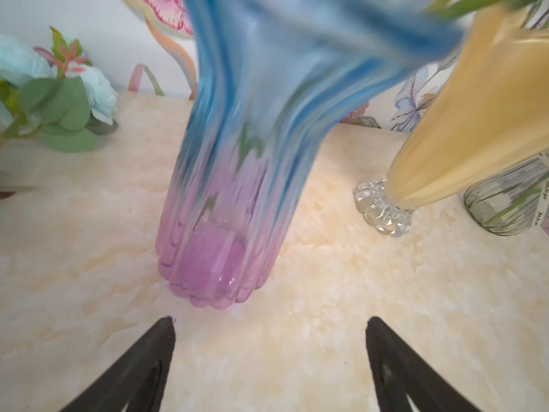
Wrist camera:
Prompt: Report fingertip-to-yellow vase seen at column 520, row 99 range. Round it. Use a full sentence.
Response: The yellow vase seen at column 520, row 99 lies roughly 0.24 m from the fingertips.

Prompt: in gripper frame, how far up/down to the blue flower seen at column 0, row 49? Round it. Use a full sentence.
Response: For the arm to point straight at the blue flower seen at column 0, row 49, its up/down shift in the tool frame is 0.11 m up.

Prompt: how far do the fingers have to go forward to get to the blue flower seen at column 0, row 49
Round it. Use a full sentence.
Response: The along-axis distance from the fingertips to the blue flower seen at column 0, row 49 works out to 0.14 m.

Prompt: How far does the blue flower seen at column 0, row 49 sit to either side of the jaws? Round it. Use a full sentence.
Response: Seen from the wrist camera, the blue flower seen at column 0, row 49 is offset from the fingertips by 0.20 m left.

